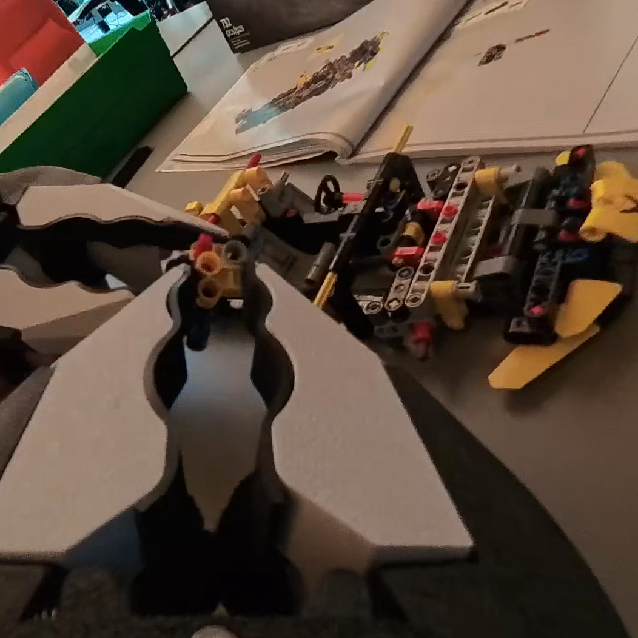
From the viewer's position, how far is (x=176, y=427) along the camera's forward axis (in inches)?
9.74

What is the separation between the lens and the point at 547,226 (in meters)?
0.196

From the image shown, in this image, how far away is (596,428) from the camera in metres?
0.171

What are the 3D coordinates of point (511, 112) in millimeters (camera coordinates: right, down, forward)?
(96, -110, 287)

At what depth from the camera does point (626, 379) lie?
17.8cm

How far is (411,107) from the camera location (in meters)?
0.335

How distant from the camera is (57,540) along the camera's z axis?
5.8 cm

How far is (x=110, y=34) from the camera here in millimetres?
651

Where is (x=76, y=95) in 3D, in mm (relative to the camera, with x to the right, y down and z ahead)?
(-284, -259, 519)

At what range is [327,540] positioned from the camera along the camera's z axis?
6.7 centimetres

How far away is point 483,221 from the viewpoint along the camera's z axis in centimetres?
22.3
